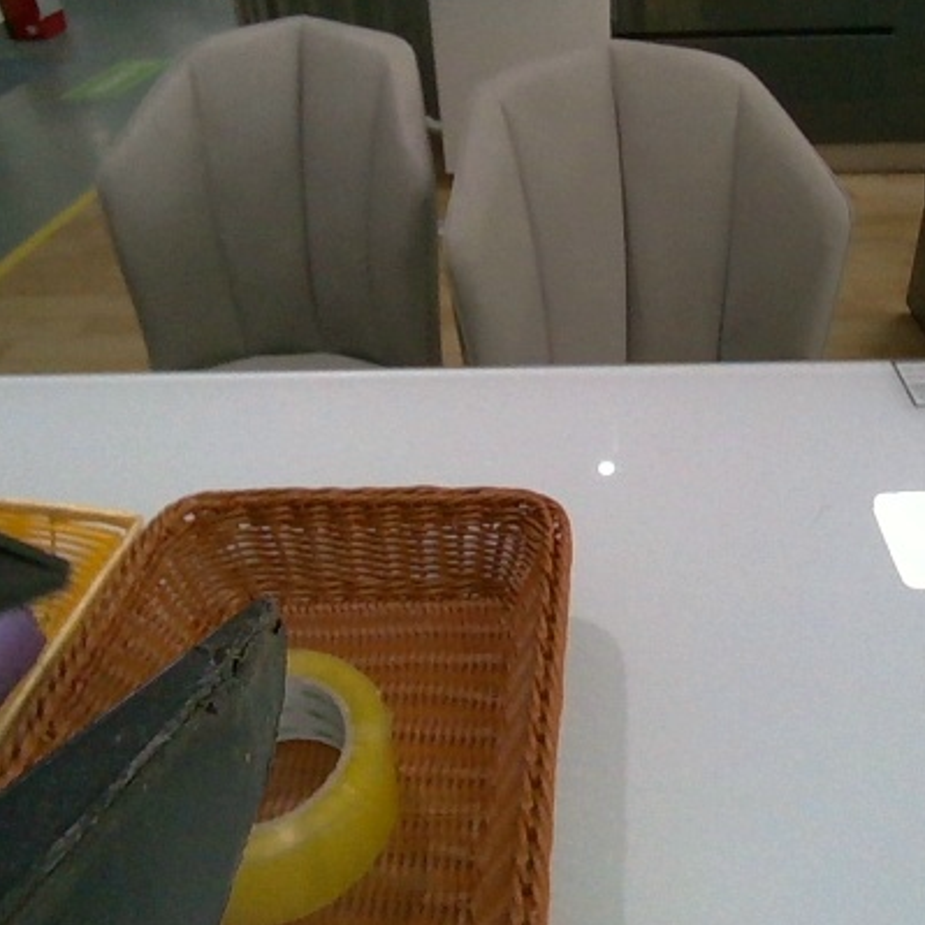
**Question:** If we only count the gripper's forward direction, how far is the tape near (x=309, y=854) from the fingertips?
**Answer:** around 15.3 centimeters

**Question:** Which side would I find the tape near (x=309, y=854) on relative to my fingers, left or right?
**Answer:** left

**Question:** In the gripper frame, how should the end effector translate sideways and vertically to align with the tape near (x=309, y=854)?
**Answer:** left 12.0 centimeters and down 25.9 centimeters

